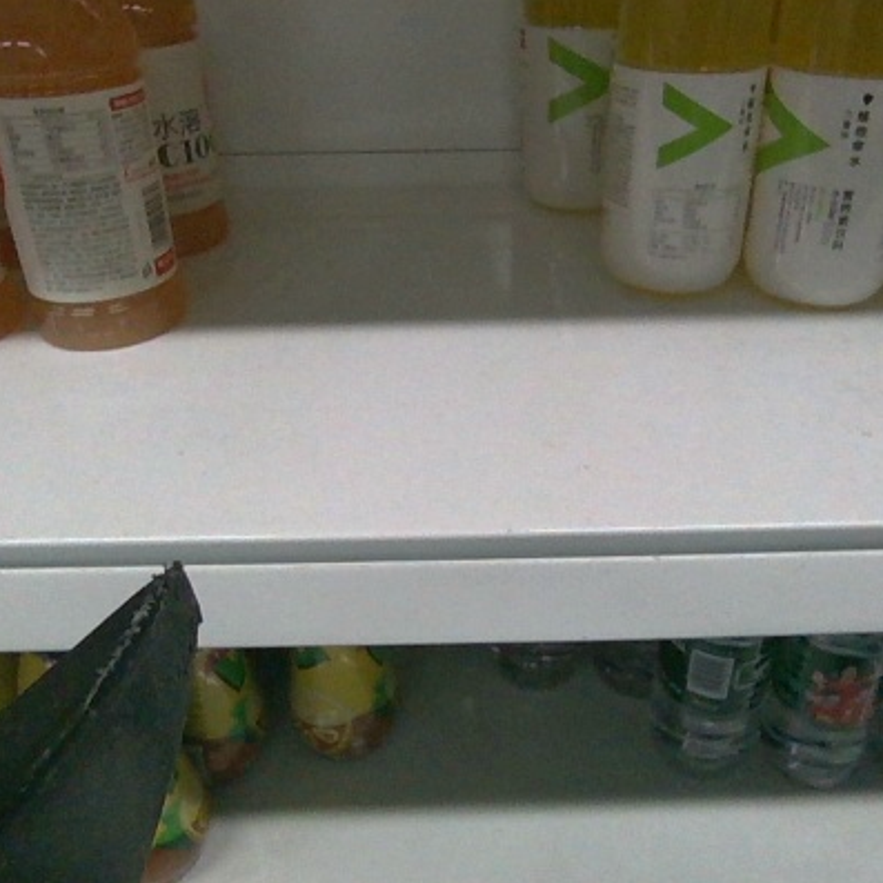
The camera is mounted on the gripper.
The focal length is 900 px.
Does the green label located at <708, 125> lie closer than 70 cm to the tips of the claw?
Yes

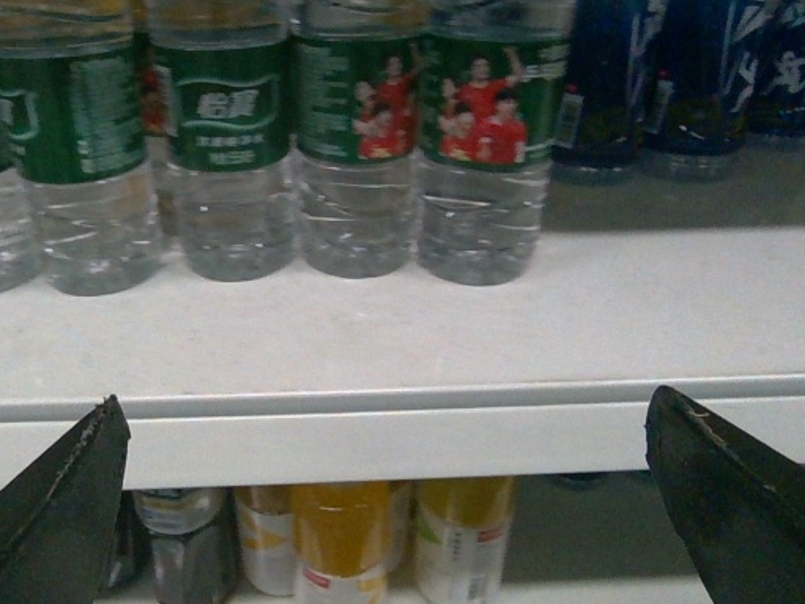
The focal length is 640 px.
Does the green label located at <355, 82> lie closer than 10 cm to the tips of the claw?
No

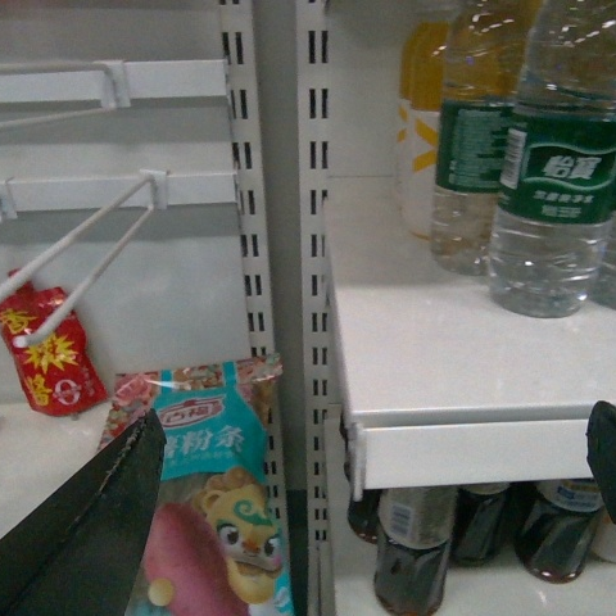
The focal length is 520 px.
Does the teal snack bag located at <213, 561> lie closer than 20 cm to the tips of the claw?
No

